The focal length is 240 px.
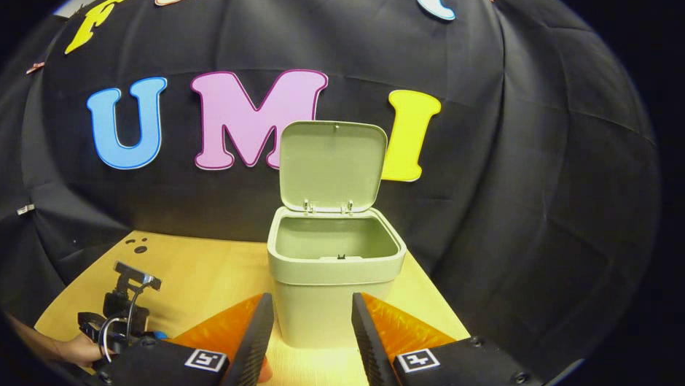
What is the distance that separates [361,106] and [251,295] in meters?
0.622

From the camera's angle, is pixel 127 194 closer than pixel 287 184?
No

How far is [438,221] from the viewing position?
2.653 feet

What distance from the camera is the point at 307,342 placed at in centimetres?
33.9

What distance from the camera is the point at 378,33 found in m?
0.478

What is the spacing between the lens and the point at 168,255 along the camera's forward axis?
0.595 metres

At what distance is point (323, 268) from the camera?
275 millimetres

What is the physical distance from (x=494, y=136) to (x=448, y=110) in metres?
0.215

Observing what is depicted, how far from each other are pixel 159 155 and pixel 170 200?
0.177m

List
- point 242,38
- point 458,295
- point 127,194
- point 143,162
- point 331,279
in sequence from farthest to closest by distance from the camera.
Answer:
point 458,295 > point 127,194 > point 143,162 > point 242,38 > point 331,279

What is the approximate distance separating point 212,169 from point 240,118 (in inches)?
7.20

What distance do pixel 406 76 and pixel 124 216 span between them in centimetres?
109.5

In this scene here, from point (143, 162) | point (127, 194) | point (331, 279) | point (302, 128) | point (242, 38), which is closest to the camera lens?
point (331, 279)

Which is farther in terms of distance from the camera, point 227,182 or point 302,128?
point 227,182

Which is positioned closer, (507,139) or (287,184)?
(287,184)

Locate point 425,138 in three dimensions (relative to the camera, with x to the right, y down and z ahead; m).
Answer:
(0.248, -0.180, 0.638)

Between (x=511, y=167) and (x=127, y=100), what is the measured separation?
1181mm

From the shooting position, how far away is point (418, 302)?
0.503 m

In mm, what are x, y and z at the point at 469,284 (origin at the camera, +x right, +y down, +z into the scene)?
(489, 376, 716)

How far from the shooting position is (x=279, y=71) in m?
0.485

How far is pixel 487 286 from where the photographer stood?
64.2cm

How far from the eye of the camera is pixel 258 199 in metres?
0.652

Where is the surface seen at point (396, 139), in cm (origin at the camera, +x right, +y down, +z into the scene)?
(15.3, -16.6, 62.2)
